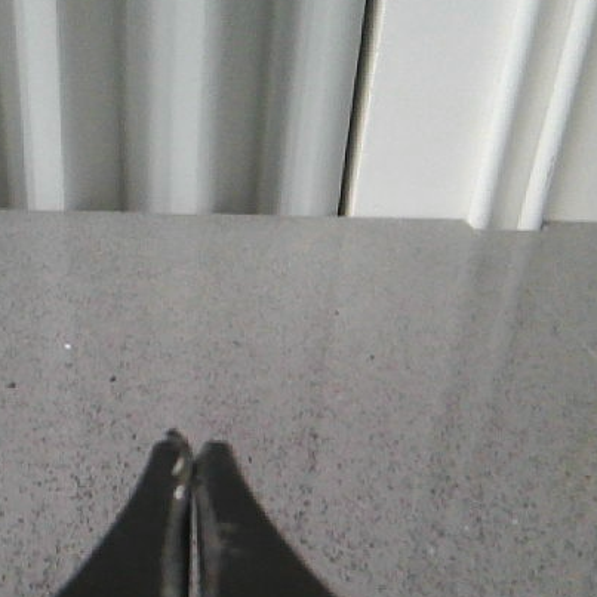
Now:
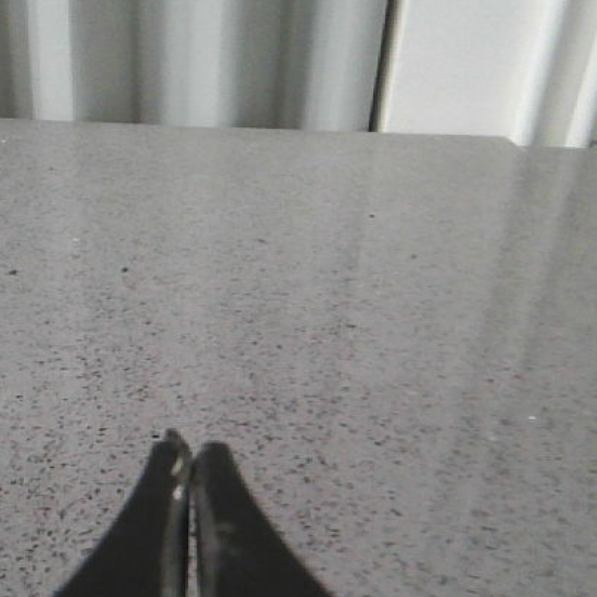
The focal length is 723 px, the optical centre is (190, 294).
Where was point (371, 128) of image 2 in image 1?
[340, 212]
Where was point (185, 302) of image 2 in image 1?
[167, 414]
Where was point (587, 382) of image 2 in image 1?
[519, 491]
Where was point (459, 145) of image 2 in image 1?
[422, 229]
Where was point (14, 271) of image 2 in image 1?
[12, 384]
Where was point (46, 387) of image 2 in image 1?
[44, 510]
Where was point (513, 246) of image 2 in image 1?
[464, 343]
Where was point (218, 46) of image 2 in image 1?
[197, 141]
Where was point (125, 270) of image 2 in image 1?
[114, 378]
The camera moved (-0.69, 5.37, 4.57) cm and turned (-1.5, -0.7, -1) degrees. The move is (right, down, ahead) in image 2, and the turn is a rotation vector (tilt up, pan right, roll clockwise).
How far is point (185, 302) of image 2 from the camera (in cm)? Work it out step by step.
Match in image 1: (167, 414)
Lens distortion: small
Without the rotation = (167, 414) rotated by (1.5, 0.7, 1) degrees = (174, 394)
Shift in y = 394 - 302 = 92 px
Pixels from centre = 394 - 294 = 100 px
Depth = (focal length · move down - pixels from centre · move ahead) / shift = (723 · 5.37 - 100 · 4.57) / 92 = (3882.51 - 457) / 92 = 3425.51 / 92 = 37.2 cm
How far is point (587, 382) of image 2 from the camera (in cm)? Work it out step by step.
Match in image 1: (519, 491)
Lens distortion: small
Without the rotation = (519, 491) rotated by (1.5, 0.7, 1) degrees = (524, 478)
Shift in y = 478 - 382 = 96 px
Pixels from centre = 478 - 294 = 184 px
Depth = (focal length · move down - pixels from centre · move ahead) / shift = (723 · 5.37 - 184 · 4.57) / 96 = (3882.51 - 840.88) / 96 = 3041.63 / 96 = 31.7 cm
